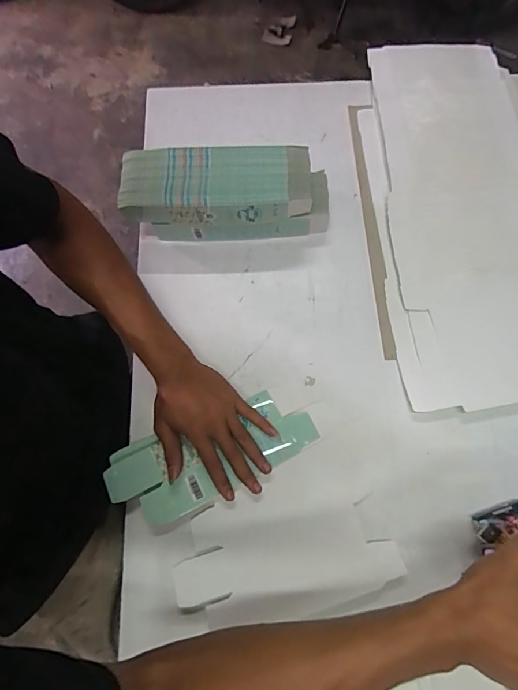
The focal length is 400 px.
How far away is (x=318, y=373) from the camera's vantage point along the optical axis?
0.523 metres

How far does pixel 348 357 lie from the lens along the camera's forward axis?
0.529 m

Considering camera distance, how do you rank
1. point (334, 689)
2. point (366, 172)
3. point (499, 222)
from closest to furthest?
point (334, 689) < point (499, 222) < point (366, 172)

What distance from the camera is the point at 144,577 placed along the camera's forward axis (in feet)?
1.489

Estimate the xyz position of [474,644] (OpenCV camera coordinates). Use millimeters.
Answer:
(163, 227, 289)

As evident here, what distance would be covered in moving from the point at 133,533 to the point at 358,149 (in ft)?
2.101

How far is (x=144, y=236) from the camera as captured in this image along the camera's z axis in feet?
1.992

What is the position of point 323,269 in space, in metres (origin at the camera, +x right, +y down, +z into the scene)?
(0.095, -0.110, 0.571)

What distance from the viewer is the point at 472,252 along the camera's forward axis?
0.554 meters

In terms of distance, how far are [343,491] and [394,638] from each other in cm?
18.1

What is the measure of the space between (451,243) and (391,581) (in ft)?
1.482

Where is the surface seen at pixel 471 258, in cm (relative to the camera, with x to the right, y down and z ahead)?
(30.6, -12.5, 55.3)

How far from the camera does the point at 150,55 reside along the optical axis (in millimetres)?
1744

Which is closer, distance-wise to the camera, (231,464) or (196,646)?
(196,646)

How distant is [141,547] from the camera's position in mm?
463

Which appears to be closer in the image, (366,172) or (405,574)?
(405,574)

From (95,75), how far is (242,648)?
211.8 centimetres

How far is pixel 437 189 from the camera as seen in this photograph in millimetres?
587

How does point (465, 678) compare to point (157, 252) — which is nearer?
point (465, 678)

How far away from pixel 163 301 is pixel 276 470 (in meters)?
0.277

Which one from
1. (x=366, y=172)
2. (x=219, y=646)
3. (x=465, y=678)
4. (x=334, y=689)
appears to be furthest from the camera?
(x=366, y=172)

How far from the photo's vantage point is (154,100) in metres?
0.700

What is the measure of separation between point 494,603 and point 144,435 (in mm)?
396
